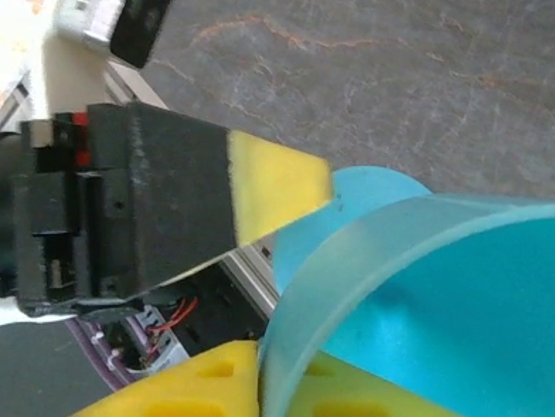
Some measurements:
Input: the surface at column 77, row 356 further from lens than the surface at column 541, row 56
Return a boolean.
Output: True
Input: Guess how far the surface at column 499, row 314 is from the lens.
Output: About 12.9 cm.
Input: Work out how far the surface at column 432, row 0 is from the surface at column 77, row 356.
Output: About 43.2 cm.
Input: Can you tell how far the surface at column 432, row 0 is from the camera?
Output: About 39.9 cm.
